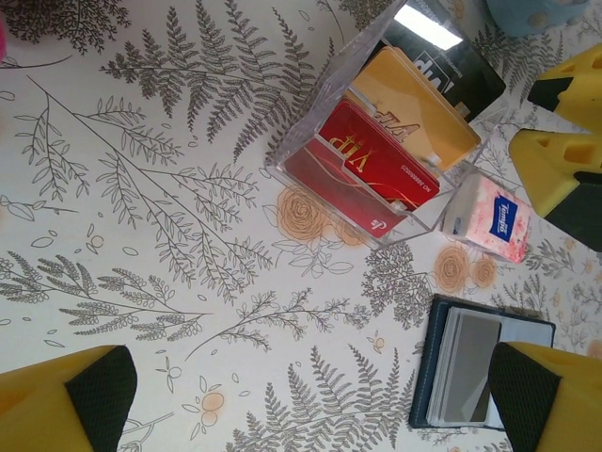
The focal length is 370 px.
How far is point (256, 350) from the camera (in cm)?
22.9
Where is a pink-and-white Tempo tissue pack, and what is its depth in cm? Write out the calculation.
Pixel: (489, 219)
Opposite edges: (478, 246), (502, 188)
Size in pixels = √((502 - 478)² + (246 - 188)²) = 63 px
Real size ≈ 5.2 cm
Depth = focal length · real size / size in pixels = 370 · 5.2 / 63 = 30.5 cm
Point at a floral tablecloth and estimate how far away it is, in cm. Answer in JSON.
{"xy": [141, 235], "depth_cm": 19.9}
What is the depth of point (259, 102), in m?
0.228
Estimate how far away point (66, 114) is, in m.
0.182
